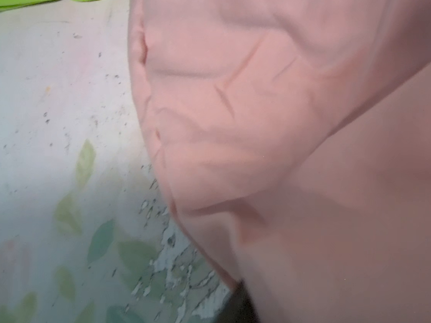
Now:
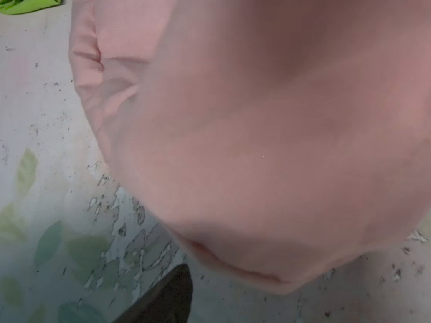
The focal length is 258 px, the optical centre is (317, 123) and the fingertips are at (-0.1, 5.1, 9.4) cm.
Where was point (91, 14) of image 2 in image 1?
[141, 5]
